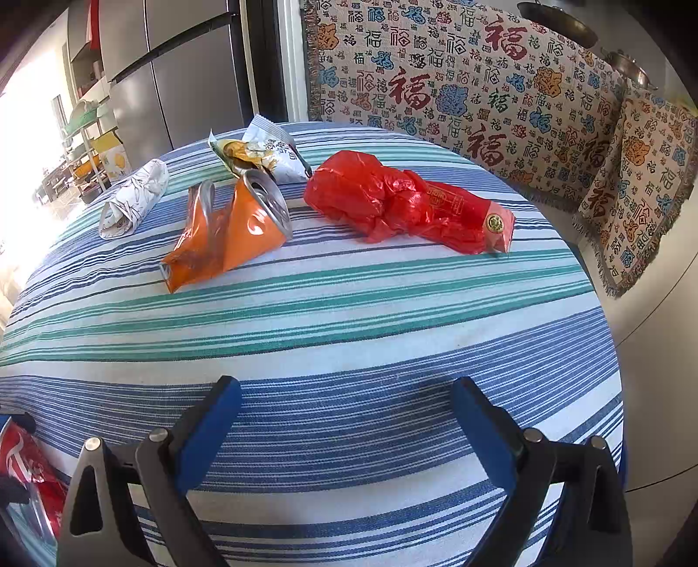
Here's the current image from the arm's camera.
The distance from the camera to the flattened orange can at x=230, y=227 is 134 mm.
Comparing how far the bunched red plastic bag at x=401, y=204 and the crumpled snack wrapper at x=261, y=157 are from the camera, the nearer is the bunched red plastic bag.
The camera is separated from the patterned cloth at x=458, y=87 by 484 mm.
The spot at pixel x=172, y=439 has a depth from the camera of 62 mm.
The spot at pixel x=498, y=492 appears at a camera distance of 79 mm.
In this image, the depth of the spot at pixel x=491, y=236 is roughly 156 mm.
